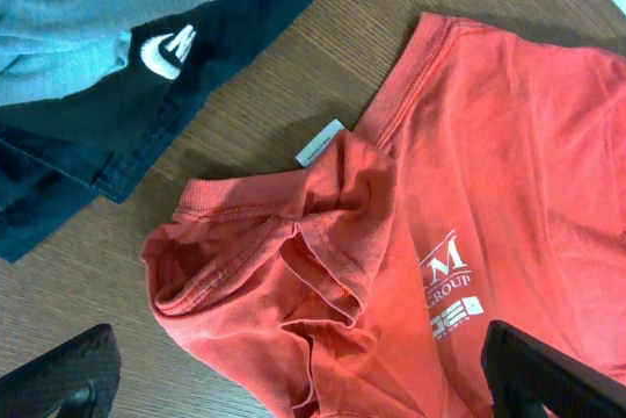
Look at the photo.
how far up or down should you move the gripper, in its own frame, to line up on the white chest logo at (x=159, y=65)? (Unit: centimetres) 5.8 cm up
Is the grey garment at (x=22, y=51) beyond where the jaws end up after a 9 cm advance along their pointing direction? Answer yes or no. no
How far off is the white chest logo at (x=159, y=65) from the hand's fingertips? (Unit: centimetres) approximately 11.7 cm
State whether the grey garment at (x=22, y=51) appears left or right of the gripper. left
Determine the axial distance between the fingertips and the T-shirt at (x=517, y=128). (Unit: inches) approximately 6.8 in
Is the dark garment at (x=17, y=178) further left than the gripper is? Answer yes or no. yes
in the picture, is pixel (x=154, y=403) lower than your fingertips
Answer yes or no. yes
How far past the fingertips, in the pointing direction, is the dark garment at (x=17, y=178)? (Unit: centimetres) approximately 7.4 cm
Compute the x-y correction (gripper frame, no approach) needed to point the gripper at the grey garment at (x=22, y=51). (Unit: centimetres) 8.5 cm left; 6.5 cm up
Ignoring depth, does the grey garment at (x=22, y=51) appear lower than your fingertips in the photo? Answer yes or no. no
